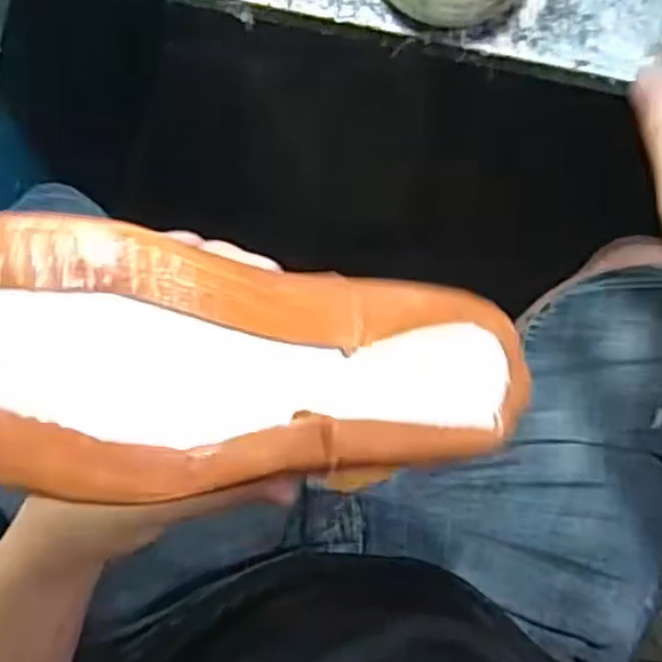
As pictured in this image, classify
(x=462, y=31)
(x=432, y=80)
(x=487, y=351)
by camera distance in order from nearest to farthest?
1. (x=487, y=351)
2. (x=462, y=31)
3. (x=432, y=80)

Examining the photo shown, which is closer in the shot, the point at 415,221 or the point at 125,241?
the point at 125,241

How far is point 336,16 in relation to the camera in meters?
0.428

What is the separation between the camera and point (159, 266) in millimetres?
256

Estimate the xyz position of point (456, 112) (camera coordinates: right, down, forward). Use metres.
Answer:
(0.162, -0.284, 0.980)

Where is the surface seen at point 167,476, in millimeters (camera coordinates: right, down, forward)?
(-54, 47, 250)

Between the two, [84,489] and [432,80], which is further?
[432,80]

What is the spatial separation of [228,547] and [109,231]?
362mm

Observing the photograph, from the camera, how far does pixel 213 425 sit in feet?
0.869

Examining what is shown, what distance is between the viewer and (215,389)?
27.2 centimetres

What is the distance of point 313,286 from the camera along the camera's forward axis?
290 mm

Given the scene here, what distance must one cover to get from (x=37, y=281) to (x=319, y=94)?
2.873 ft

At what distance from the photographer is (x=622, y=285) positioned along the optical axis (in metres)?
0.663

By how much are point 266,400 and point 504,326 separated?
0.120 metres

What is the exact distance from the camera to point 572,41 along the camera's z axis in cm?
44.4

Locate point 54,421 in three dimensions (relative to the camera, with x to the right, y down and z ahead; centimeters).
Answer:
(-8.8, 2.8, 24.2)

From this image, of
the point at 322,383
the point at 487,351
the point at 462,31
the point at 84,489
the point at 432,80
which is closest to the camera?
the point at 84,489

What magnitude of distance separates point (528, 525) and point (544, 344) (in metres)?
0.156

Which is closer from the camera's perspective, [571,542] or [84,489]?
[84,489]

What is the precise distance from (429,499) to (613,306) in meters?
0.232

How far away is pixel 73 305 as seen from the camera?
0.252 meters

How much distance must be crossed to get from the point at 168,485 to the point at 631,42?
1.233 ft

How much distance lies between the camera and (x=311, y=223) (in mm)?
1109
